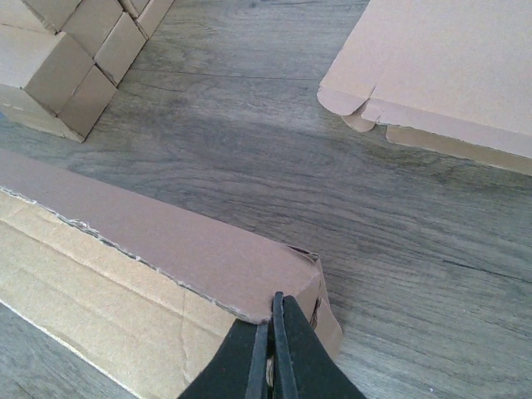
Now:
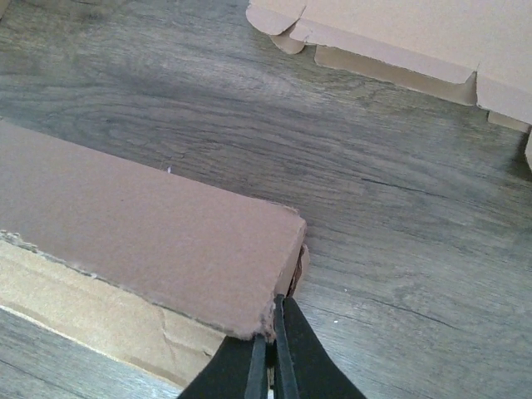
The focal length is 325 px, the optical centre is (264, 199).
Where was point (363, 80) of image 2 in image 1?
[439, 156]
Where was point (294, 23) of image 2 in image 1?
[364, 103]
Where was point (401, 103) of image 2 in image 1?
[482, 180]
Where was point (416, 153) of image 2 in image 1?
[505, 234]
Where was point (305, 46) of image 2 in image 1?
[376, 124]
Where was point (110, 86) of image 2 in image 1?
[190, 162]
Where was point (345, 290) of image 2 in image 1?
[430, 390]
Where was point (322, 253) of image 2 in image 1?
[400, 342]
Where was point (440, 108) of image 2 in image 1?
[530, 186]
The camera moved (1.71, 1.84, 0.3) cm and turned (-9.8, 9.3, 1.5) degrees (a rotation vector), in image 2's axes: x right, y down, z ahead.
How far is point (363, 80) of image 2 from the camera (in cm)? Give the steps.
Same point in image 1: (439, 156)
Lens distortion: small
With the camera's turn undone = (439, 156) rotated by (9.8, -9.3, -1.5) degrees = (379, 99)
Disparity in y = 99 - 80 = 19 px
Pixels from centre = 99 - 199 = -100 px
Depth = (focal length * move down - pixels from centre * move ahead) / disparity = (325 * 1.84 - (-100) * 0.3) / 19 = (598 - (-30)) / 19 = 628 / 19 = 33.1 cm
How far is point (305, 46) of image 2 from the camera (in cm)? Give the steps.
Same point in image 1: (376, 124)
Lens distortion: small
With the camera's turn undone = (376, 124) rotated by (9.8, -9.3, -1.5) degrees = (321, 65)
Disparity in y = 65 - 46 = 19 px
Pixels from centre = 65 - 199 = -134 px
Depth = (focal length * move down - pixels from centre * move ahead) / disparity = (325 * 1.84 - (-134) * 0.3) / 19 = (598 - (-40.2)) / 19 = 638.2 / 19 = 33.6 cm
